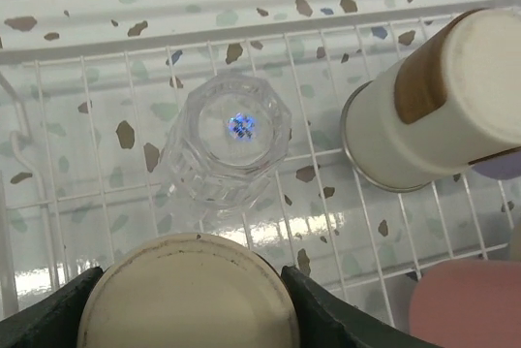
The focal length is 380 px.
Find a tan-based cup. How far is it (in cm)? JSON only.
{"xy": [440, 113], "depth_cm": 16.8}
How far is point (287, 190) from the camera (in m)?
0.28
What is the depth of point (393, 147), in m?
0.20
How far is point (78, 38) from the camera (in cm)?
27.1
